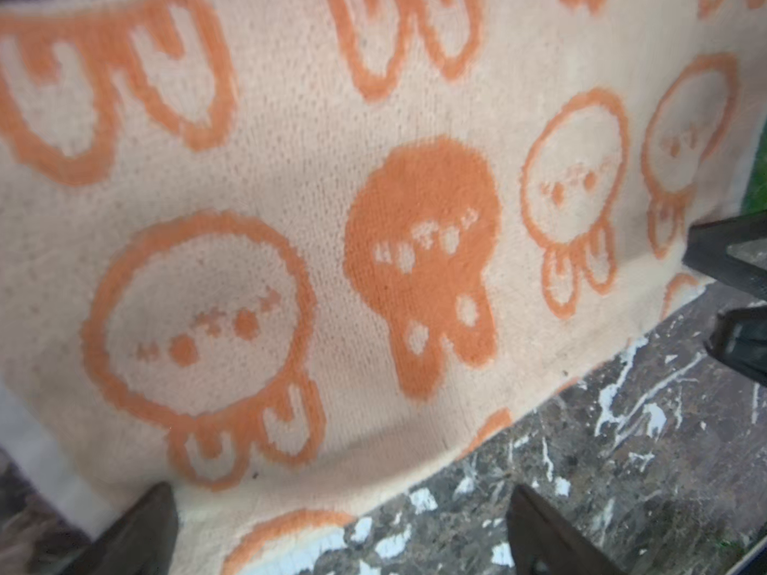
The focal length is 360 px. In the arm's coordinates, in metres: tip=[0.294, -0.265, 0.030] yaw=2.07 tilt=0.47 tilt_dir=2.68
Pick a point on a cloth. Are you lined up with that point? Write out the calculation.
Cloth: pixel (252, 229)
Going straight down, the gripper lands at: (313, 468)
Error right in the picture ≈ -0.015 m
Error up in the picture ≈ 0.066 m
Picture right, in the arm's axes = (cos(yaw), sin(yaw)) = (cos(2.07), sin(2.07)) = (-0.479, 0.878)
Picture up, in the arm's axes = (-sin(yaw), cos(yaw)) = (-0.878, -0.479)
Move = error right × picture right + error up × picture up = -0.015 × (-0.479, 0.878) + 0.066 × (-0.878, -0.479) = (-0.051, -0.045) m
Goal = tip + move = (0.294, -0.265) + (-0.051, -0.045) = (0.243, -0.310) m
Length of the move = √((-0.051)² + (-0.045)²) = 0.068 m
Lined up (within 0.02 m)? 0.068 ≥ 0.02, so no
